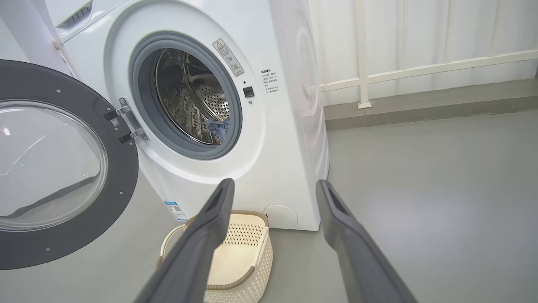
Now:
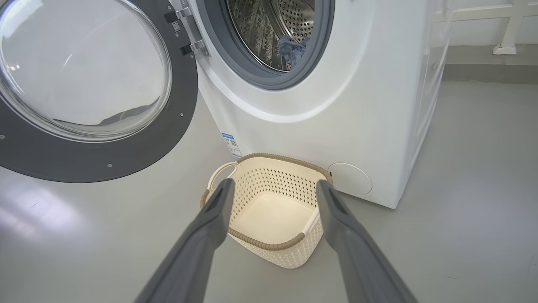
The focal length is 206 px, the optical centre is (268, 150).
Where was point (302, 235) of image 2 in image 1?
[253, 268]
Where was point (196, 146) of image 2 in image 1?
[134, 223]
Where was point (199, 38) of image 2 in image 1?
[138, 127]
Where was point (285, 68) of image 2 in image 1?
[214, 140]
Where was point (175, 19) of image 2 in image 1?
[114, 116]
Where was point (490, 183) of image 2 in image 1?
[373, 195]
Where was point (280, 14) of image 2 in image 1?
[203, 99]
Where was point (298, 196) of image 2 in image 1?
[242, 241]
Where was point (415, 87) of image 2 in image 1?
[298, 147]
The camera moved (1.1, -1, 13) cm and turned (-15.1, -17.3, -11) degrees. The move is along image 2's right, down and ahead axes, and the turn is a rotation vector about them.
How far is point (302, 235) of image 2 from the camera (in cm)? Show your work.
In image 1: (253, 268)
Lens distortion: small
With the camera's turn undone = (253, 268) rotated by (15.1, 17.3, 11) degrees = (299, 206)
Shift in y = 206 − 235 = -29 px
Pixels from centre = 206 − 150 = 56 px
Depth = (focal length × move down − pixels from centre × move ahead) ÷ shift = (206 × (-1) − 56 × 13) ÷ (-29) = (-206 − 728) ÷ (-29) = -934 ÷ (-29) = 32.2 cm
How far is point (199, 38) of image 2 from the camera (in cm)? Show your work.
In image 1: (138, 127)
Lens distortion: small
With the camera's turn undone = (138, 127) rotated by (15.1, 17.3, 11) degrees = (218, 58)
Shift in y = 58 − 38 = 20 px
Pixels from centre = 58 − 150 = -92 px
Depth = (focal length × move down − pixels from centre × move ahead) ÷ shift = (206 × (-1) − (-92) × 13) ÷ 20 = (-206 − (-1196)) ÷ 20 = 990 ÷ 20 = 49.5 cm
